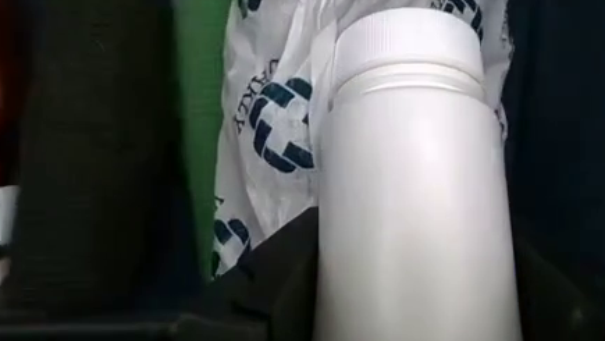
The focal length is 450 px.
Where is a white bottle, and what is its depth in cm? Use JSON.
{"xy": [417, 298], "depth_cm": 7.6}
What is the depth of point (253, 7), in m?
0.11
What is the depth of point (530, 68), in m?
0.18
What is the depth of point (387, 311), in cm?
7.6
